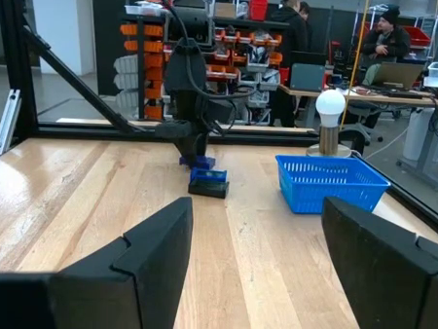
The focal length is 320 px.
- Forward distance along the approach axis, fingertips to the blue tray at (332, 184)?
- 31.8 cm
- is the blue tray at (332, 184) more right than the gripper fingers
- yes
